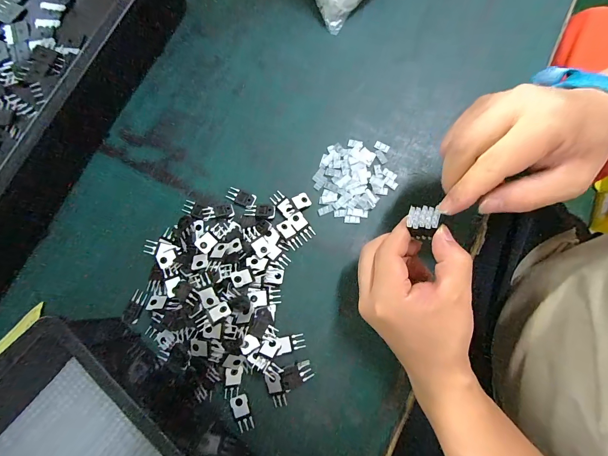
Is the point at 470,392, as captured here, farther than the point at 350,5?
No

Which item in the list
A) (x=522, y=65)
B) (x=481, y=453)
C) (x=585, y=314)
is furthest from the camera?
(x=522, y=65)

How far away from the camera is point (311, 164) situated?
322 mm

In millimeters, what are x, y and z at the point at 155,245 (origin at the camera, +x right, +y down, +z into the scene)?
(-151, 18, 298)

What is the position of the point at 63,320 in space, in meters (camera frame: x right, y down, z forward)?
(-0.230, 0.089, 0.281)

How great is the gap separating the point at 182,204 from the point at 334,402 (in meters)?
0.249

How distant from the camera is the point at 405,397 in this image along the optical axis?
27.0 centimetres

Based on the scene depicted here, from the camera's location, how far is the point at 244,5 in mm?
370

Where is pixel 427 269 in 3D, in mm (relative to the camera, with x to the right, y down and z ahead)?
(109, 37, 259)

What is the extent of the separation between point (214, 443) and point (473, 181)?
0.299 m

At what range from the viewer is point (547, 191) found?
0.197 meters

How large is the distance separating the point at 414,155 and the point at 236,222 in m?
0.204

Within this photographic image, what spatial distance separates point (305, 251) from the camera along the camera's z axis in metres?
0.299

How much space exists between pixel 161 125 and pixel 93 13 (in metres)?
0.181

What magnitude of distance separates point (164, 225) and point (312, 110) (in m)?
0.209

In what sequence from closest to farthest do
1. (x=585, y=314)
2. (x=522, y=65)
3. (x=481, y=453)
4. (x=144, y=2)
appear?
(x=481, y=453)
(x=585, y=314)
(x=144, y=2)
(x=522, y=65)

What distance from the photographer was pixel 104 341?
280 mm

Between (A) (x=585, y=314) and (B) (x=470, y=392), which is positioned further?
(A) (x=585, y=314)

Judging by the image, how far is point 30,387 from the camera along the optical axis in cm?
25.2

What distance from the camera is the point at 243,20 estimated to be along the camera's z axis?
1.194 ft

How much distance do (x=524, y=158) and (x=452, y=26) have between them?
89.2 centimetres

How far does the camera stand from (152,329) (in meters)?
0.287

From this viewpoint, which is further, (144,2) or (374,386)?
(144,2)
